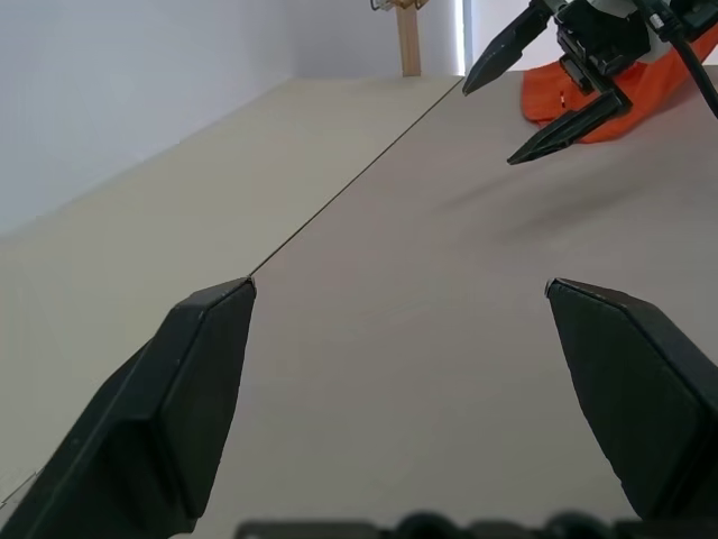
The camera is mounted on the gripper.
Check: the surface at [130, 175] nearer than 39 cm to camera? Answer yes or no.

no

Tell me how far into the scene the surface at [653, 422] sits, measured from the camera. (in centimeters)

6.8 cm

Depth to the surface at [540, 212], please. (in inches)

14.5 in

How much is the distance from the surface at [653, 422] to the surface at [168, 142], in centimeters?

76.7 cm

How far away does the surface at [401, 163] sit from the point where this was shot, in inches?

20.3 in

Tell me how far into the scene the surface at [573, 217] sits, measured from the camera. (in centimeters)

35.4 cm

